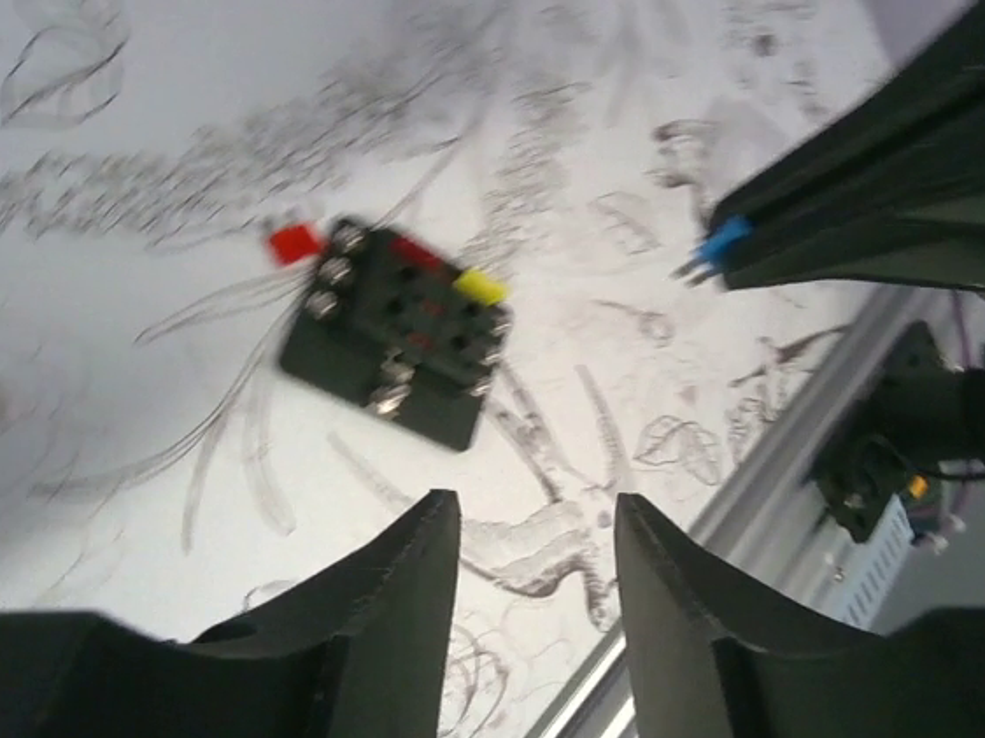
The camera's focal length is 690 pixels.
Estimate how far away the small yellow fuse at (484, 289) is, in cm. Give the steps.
Actual span ≈ 2.0 cm
Edges: (459, 275), (502, 300)
Span in pixels = √((502 - 459)² + (300 - 275)²) = 50 px
Depth = focal length × actual span / span in pixels = 690 × 2.0 / 50 = 27.6 cm
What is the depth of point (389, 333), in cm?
26.1
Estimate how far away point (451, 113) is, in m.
0.312
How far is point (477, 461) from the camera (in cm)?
30.2
